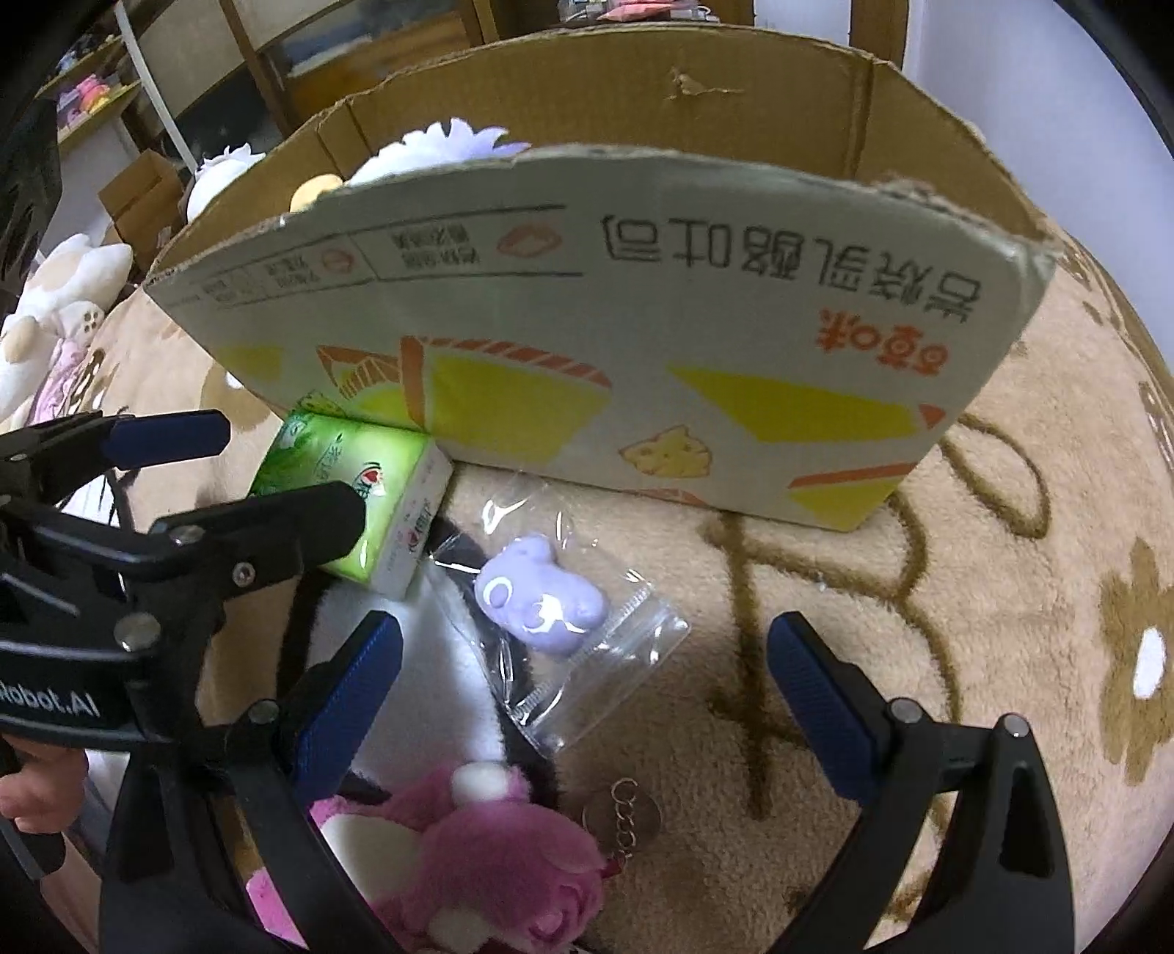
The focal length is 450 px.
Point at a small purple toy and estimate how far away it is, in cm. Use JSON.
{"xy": [544, 604], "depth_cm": 12.9}
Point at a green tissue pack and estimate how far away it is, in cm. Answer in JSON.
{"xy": [397, 472], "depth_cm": 13.2}
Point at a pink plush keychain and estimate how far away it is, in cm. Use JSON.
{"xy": [462, 866], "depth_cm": 7.4}
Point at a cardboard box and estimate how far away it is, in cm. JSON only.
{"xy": [703, 306], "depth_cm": 6.4}
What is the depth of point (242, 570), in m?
0.065
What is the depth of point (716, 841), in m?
0.097
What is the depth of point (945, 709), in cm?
9.6
